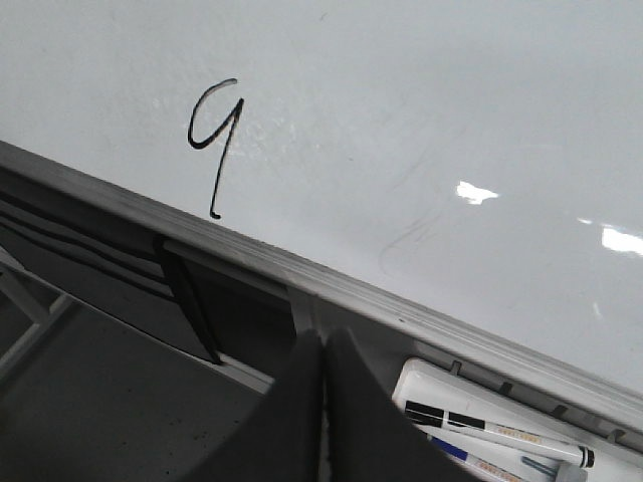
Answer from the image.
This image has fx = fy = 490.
Q: What's the distance from my viewpoint to point (286, 428)?
A: approximately 0.074 metres
Q: Is it point (378, 449) or point (626, 62) that's closer to the camera?
A: point (378, 449)
Q: Distance of point (507, 43) from the lens?
A: approximately 0.248 metres
Q: Point (626, 62) is how far from point (70, 22)?
A: approximately 0.351 metres
Q: Let me know the depth of point (172, 314).
A: approximately 0.601 metres
